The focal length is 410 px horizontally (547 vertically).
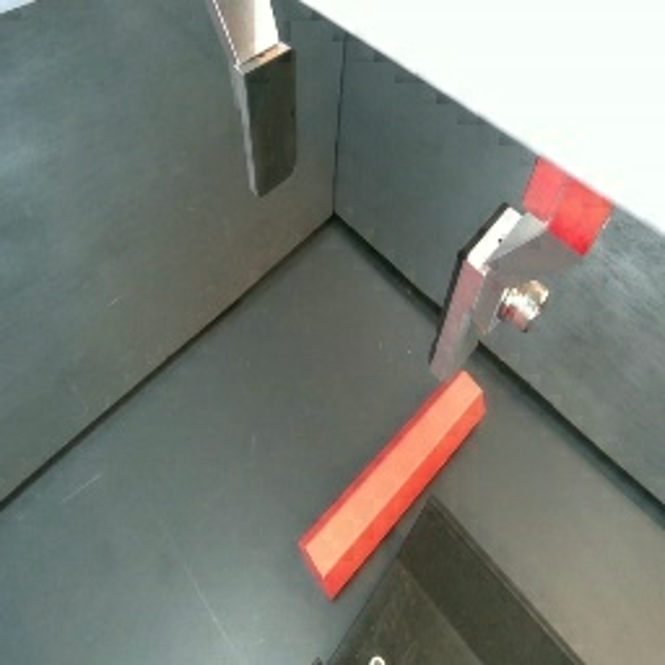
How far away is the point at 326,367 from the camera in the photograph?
0.337 metres

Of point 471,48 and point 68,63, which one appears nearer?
point 471,48

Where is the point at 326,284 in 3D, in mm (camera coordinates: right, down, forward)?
(1, -35, 379)

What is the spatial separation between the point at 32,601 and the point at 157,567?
0.253 feet

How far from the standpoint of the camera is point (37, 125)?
0.280 meters

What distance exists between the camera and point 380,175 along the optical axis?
0.385m

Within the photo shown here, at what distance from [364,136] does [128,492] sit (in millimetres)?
309

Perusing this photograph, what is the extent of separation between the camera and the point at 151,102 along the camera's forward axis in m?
0.317

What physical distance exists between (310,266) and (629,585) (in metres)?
0.301

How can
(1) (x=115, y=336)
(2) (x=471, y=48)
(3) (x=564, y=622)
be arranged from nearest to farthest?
(2) (x=471, y=48) → (3) (x=564, y=622) → (1) (x=115, y=336)

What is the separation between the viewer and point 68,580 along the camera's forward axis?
0.859ft

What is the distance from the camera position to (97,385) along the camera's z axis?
30.5 centimetres

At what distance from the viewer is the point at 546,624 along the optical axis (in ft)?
0.718

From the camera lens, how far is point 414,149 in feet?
1.207

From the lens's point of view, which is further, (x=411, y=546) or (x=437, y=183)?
(x=437, y=183)

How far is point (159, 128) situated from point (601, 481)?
39.1cm

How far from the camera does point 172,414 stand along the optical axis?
0.317 metres

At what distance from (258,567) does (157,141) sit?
9.94 inches

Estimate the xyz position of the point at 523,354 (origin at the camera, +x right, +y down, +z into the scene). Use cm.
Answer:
(15.7, 1.1, 32.0)

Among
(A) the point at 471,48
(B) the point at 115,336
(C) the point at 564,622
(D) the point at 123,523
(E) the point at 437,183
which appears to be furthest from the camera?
(E) the point at 437,183

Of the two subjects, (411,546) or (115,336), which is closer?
(411,546)

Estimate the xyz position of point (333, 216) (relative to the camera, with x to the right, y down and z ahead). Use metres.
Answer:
(0.009, -0.091, 0.419)

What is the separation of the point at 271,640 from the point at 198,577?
5.6cm
